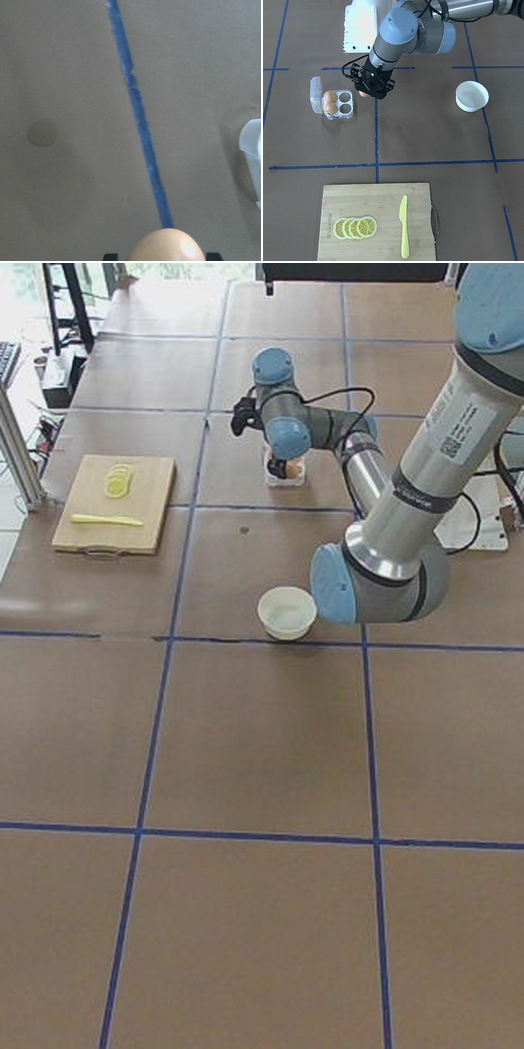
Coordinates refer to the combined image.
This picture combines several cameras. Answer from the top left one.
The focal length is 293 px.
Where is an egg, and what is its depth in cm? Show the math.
Location: (165, 247)
Endpoints: (136, 244), (197, 244)
Apparent size = 197 - 136 = 61 px
Physical size ≈ 3.5 cm
Depth = focal length * physical size / apparent size = 293 * 3.5 / 61 = 16.8 cm
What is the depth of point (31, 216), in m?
0.23
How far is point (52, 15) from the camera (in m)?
0.23
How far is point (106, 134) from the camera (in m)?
0.25
